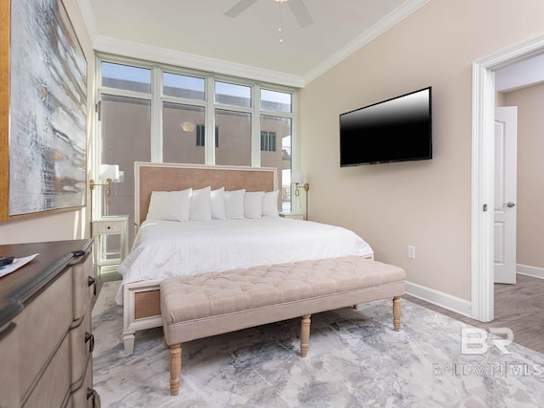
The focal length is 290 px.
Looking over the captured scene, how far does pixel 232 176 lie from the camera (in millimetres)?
4543

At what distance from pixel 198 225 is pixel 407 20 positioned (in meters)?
3.08

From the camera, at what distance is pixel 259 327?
2.34 m

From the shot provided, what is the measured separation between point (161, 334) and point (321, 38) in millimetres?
3750

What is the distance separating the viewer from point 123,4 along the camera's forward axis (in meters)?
3.12

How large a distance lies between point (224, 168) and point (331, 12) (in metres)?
2.45

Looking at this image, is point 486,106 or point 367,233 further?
point 367,233

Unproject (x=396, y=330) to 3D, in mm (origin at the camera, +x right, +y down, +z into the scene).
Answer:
(960, 973, 2232)

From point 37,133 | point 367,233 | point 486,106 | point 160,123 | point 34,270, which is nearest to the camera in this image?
point 34,270

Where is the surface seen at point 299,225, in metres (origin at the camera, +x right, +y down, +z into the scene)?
(0.30, 0.22, 3.09)

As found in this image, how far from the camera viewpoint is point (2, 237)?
1.47 metres

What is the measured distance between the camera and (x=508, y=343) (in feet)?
6.64

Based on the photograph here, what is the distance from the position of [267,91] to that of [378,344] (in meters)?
4.31

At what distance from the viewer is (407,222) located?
3079 mm

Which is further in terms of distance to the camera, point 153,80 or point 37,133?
point 153,80

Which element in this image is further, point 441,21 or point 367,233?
point 367,233

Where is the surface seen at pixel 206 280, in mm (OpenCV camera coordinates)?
(-450, 523, 2003)

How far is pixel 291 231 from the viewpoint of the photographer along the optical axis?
2646 mm

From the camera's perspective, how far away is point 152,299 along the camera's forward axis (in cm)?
205

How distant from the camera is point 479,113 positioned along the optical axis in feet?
7.82

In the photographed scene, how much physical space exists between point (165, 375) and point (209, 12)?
3.44 meters

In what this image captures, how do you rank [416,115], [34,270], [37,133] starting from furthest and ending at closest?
[416,115], [37,133], [34,270]

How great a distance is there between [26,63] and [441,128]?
3.15m
